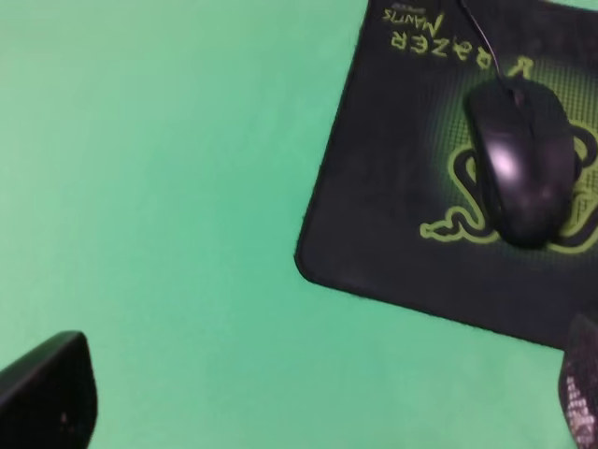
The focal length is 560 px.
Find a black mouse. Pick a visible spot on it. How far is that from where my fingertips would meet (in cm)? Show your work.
Where the fingertips would meet: at (319, 365), depth ~ 12.4 cm
Black mouse: at (519, 128), depth ~ 34.3 cm
Forward = object depth - fingertip depth = 34.3 - 12.4 = 21.9 cm
Right of the fingertips ~ 12.6 cm
Down from the fingertips ~ -8.9 cm
Total distance = sqrt(forward**2 + right**2 + down**2) = sqrt(21.9**2 + 12.6**2 + (-8.9)**2) = 26.8 cm
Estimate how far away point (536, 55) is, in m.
0.40
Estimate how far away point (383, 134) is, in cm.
38.1
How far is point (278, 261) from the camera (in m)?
0.35
